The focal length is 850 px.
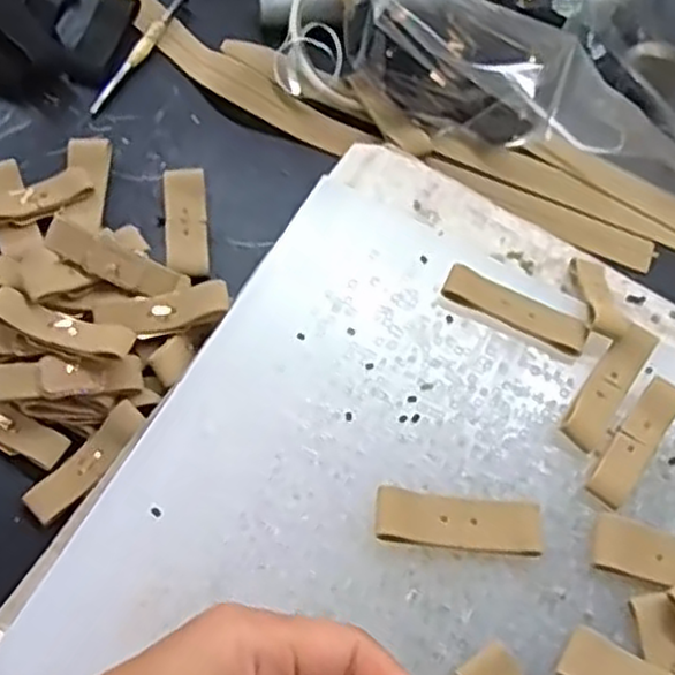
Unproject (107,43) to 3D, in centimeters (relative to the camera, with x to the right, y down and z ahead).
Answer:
(-12.7, -16.2, 46.8)

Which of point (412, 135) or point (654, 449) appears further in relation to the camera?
point (412, 135)

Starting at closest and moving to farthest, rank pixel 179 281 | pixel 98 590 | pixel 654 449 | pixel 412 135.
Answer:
pixel 98 590 < pixel 654 449 < pixel 179 281 < pixel 412 135

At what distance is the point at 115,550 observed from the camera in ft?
1.022

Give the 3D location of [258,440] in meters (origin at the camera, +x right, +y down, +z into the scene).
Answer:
(-0.032, 0.041, 0.336)

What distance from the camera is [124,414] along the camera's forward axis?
1.198 ft

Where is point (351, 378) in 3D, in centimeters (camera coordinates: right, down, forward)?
(0.5, 1.7, 35.1)

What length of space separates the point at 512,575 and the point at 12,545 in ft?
0.671

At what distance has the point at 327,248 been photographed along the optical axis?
376 mm

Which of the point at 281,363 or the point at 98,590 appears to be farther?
the point at 281,363

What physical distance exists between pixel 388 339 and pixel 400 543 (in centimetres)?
8.6

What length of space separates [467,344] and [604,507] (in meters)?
0.084

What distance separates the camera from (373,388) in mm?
350

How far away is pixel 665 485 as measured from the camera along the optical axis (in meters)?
0.344

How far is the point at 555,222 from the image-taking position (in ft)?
1.490

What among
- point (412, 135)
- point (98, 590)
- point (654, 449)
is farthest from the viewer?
point (412, 135)

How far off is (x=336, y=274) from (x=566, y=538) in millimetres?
143

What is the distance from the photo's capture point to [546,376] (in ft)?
1.181

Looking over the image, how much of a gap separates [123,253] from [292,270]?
7.5cm

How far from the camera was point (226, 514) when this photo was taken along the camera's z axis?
1.054 feet

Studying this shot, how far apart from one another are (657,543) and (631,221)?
188mm

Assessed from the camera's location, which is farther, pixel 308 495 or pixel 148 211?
pixel 148 211

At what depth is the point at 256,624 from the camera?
9.08 inches
